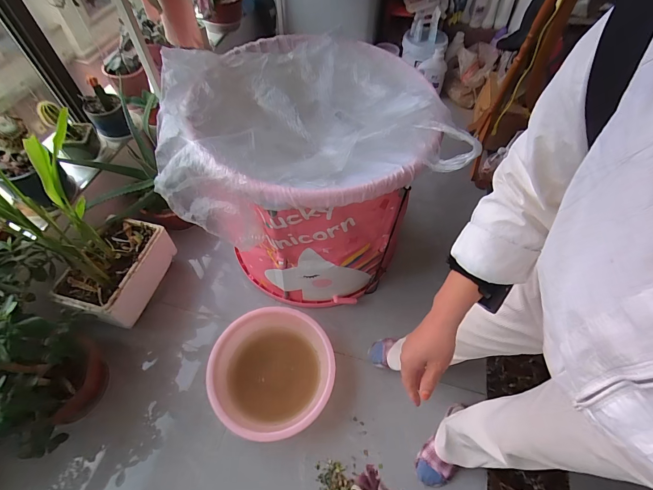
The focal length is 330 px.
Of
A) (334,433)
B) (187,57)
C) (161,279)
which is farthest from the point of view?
(161,279)

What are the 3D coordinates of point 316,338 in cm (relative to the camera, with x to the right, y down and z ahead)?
(-3.2, 29.3, 102.3)

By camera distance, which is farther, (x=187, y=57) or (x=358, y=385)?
(x=358, y=385)

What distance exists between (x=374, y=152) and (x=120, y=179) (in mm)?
953

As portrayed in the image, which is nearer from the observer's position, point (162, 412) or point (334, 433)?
point (334, 433)

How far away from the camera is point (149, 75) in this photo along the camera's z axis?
1058mm

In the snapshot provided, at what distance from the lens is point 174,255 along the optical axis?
1.308 metres

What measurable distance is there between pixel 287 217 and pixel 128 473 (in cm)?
116.6

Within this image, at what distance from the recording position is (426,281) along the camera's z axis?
1219 millimetres

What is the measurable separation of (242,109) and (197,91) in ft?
0.380

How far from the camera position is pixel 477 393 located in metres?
1.057

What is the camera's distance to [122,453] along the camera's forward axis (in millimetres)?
1395

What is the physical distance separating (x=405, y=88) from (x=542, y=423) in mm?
834

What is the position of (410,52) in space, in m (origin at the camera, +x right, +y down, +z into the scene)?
(0.406, -0.926, 1.570)

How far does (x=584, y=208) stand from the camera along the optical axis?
205mm

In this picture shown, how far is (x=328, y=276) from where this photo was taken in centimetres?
103.8

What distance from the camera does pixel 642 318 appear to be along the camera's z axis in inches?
6.68

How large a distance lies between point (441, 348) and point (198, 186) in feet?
2.010

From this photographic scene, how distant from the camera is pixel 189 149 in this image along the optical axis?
2.387 feet

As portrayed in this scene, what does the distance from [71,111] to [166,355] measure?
0.951 metres

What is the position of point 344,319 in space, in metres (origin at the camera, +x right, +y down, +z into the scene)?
(0.066, 0.274, 1.202)

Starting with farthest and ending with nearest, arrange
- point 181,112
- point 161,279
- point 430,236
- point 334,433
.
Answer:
point 430,236 > point 161,279 > point 334,433 > point 181,112

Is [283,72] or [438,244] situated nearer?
[283,72]
